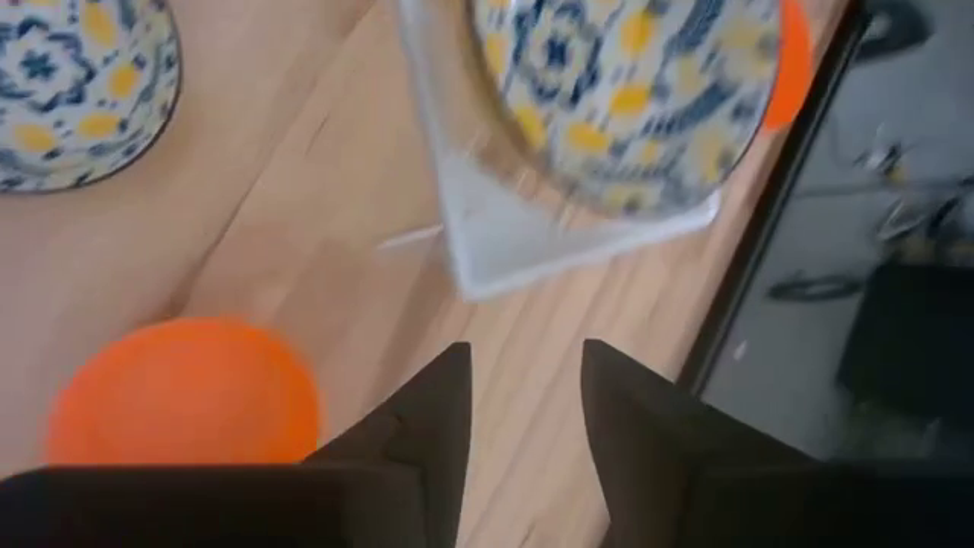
1. Tapping the orange bowl at pixel (194,395) on its left edge sends it which way, toward the centre or away from the centre of the image?
toward the centre
2. Should the camera pan left to bring the top floral bowl at pixel (89,50) to the centre of the shot?
yes
